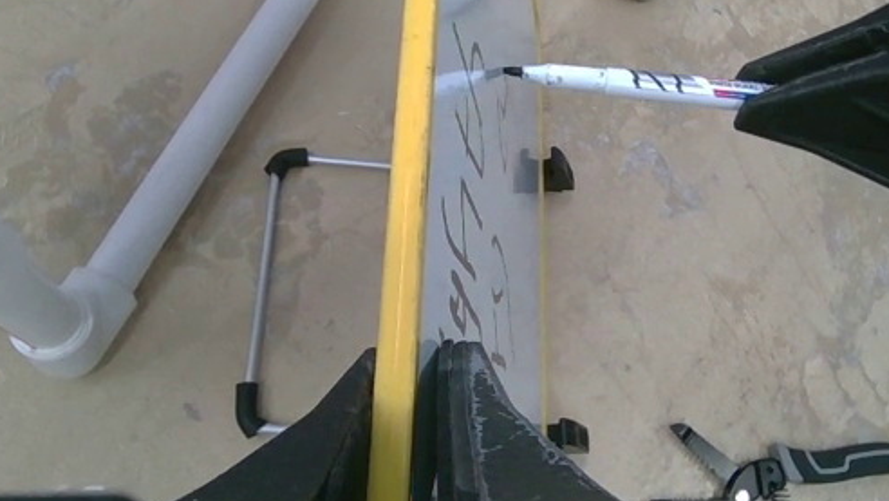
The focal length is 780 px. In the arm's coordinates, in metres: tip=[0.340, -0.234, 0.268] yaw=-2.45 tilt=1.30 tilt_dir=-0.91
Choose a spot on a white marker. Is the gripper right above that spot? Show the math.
White marker: at (727, 96)
Spot straight below the gripper: (423, 356)
Error right in the image ≈ 0.105 m
Error up in the image ≈ 0.113 m
Image right, in the arm's axes = (cos(yaw), sin(yaw)) = (cos(-2.45), sin(-2.45)) = (-0.770, -0.638)
Image up, in the arm's axes = (-sin(yaw), cos(yaw)) = (0.638, -0.770)
Move = error right * image right + error up * image up = 0.105 * (-0.770, -0.638) + 0.113 * (0.638, -0.770) = (-0.009, -0.154) m
Goal = tip + move = (0.340, -0.234) + (-0.009, -0.154) = (0.331, -0.388) m
Distance to move = sqrt((-0.009)^2 + (-0.154)^2) = 0.154 m
Lined up (within 0.02 m)? 0.154 >= 0.02, so no
